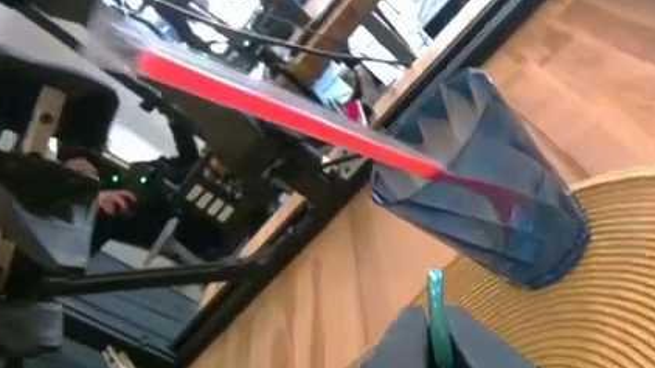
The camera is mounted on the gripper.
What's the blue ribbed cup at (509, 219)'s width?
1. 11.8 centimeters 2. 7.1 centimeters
2
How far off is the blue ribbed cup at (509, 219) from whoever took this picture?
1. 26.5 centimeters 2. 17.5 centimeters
1
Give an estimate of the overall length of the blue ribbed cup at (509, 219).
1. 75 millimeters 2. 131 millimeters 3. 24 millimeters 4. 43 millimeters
2
